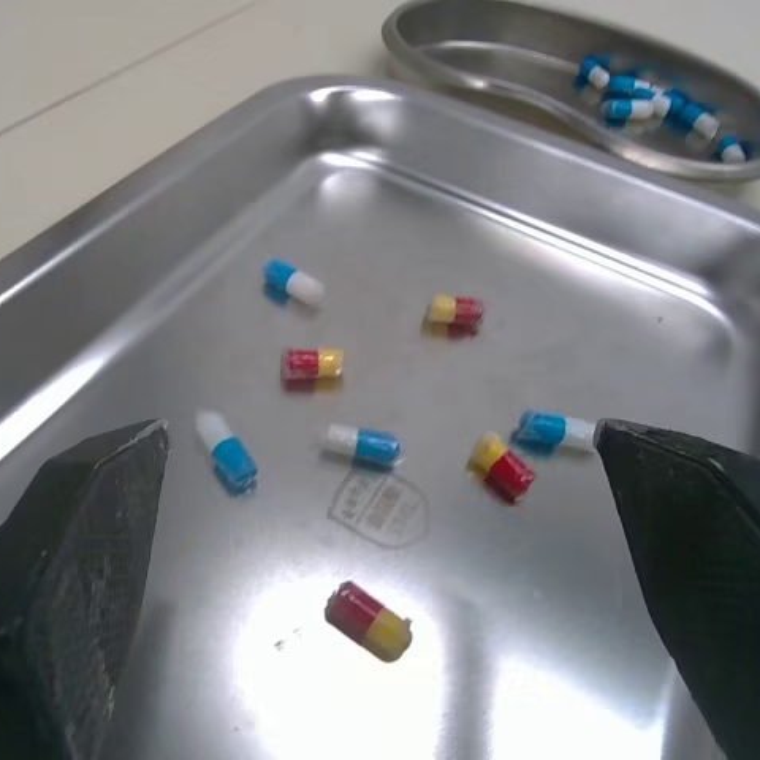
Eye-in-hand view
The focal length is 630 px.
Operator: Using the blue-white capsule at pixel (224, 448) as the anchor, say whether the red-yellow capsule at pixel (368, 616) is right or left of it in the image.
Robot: right
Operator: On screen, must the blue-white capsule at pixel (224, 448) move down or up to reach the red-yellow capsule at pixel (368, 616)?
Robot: down
